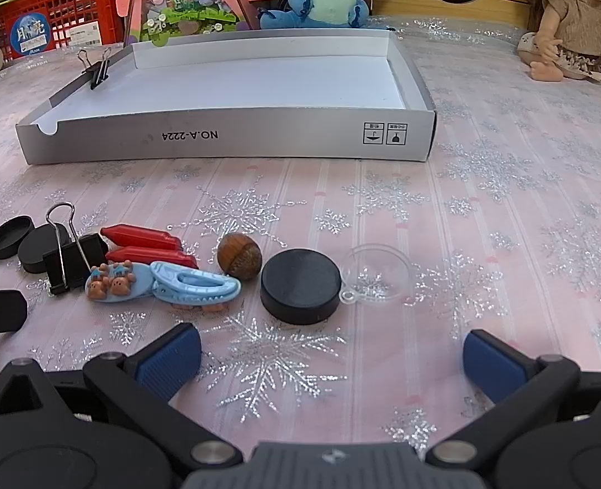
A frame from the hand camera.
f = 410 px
Of the doll located at (585, 13) and the walnut located at (239, 256), the one nearer the lens is the walnut.
In this image, the depth of pixel (218, 169) is roughly 25.2 centimetres.
Seen from the camera, pixel (425, 192) lies at a depth of 23.0 centimetres.
